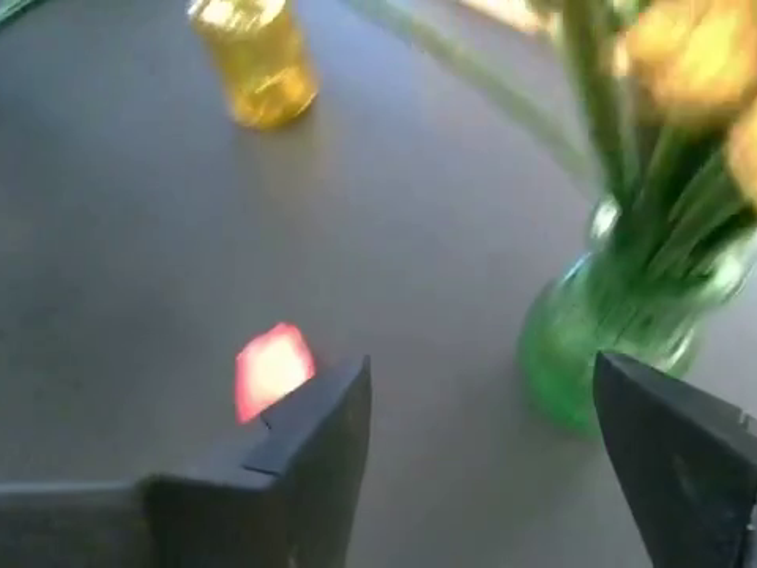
- Is the sign of range_to(the green vase at <611, 322>) minus range_to(the yellow vase at <254, 63>) negative or positive?
= negative
- Would turning the camera right reduce the error in centring the yellow vase at <254, 63>?
= no
- Trimming the picture strip by strip from its bottom, does the green vase at <611, 322> survive longer than the yellow vase at <254, 63>?
= no
- After turning this image 90 degrees to the left, is the yellow vase at <254, 63> in the top or bottom half?
= bottom
